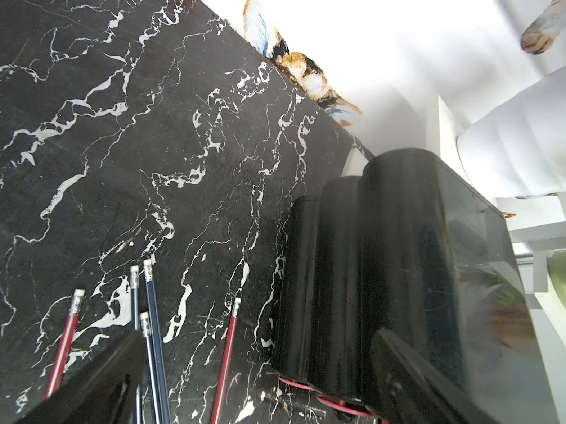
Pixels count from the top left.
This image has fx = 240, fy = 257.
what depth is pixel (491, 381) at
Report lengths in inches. Roughly 6.8 inches.
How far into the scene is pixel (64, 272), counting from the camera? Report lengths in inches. That's 7.4 inches.
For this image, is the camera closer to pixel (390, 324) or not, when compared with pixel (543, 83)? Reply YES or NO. YES.
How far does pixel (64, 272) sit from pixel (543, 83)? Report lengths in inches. Approximately 20.4 inches.
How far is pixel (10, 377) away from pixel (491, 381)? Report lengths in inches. Best guess: 12.9 inches.
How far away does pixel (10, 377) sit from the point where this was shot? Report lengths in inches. Around 6.1 inches.
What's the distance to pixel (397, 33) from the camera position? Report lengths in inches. 15.4 inches, roughly.
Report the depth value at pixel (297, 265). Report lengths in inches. Roughly 11.0 inches.
